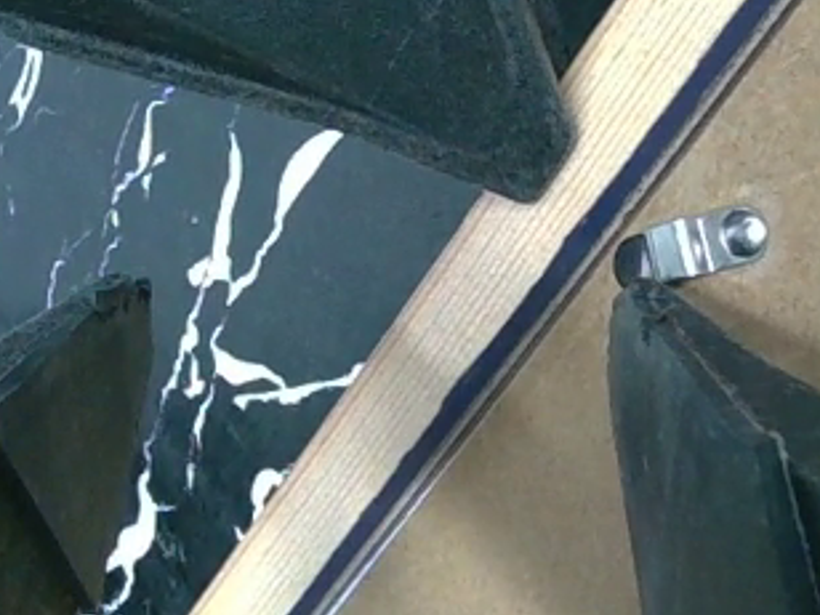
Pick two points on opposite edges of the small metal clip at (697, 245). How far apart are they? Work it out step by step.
True span ~ 2.0 cm
Endpoints: (617, 265), (767, 229)
Span in pixels = sqrt((767 - 617)**2 + (265 - 229)**2) = 154 px
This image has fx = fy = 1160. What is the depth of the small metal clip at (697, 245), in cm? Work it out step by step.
Distance from the camera = focal length * true span / span in pixels = 1160 * 2.0 / 154 = 15.1 cm
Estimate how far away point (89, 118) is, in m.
0.262
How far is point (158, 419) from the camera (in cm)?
24.0
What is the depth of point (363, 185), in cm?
20.4
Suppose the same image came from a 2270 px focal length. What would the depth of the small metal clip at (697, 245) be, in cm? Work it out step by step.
Distance from the camera = focal length * true span / span in pixels = 2270 * 2.0 / 154 = 29.5 cm
